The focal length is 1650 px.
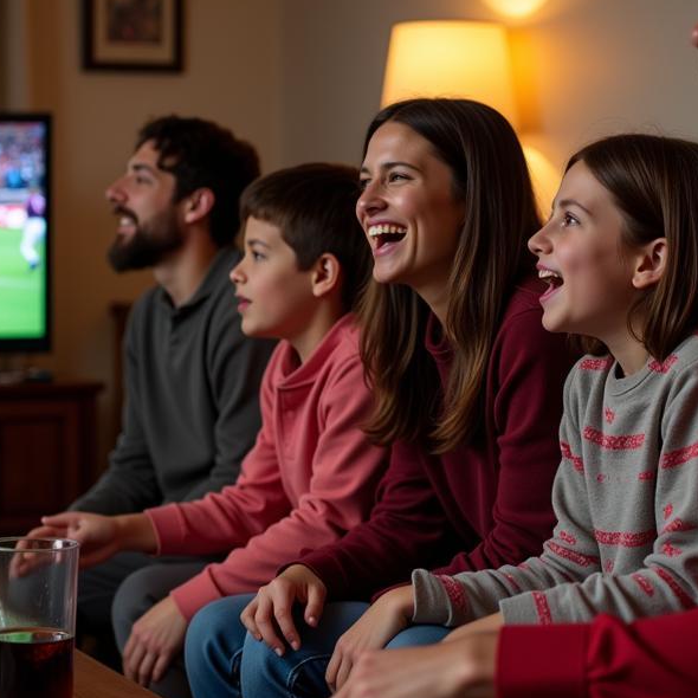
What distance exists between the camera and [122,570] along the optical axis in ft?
10.2

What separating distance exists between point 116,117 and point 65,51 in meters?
0.30

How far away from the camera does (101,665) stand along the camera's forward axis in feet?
6.54

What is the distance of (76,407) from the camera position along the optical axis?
546 cm

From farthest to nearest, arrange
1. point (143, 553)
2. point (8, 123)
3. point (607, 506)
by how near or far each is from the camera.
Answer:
point (8, 123) > point (143, 553) > point (607, 506)

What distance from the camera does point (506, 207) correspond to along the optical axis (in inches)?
87.6

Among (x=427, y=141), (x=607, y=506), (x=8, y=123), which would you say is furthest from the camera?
(x=8, y=123)

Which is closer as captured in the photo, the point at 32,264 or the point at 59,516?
the point at 59,516

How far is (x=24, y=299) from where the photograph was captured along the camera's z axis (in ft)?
18.1

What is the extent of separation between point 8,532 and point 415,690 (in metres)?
4.25

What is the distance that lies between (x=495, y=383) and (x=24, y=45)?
4.11 m

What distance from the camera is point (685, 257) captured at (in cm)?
183

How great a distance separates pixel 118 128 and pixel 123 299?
2.10ft

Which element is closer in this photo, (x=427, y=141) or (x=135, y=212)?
(x=427, y=141)

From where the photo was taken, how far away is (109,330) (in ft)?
20.2

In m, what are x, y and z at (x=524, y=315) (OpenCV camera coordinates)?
(0.23, -0.04, 2.11)

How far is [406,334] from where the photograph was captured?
7.61 feet

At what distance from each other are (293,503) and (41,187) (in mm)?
2997

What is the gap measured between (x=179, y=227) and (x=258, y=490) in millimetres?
856

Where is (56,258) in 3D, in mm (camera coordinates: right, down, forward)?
(-1080, -334, 6062)

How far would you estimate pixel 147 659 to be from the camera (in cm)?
247

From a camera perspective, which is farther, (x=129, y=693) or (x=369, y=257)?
(x=369, y=257)

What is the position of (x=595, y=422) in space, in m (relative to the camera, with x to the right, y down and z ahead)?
(0.28, 0.08, 1.85)
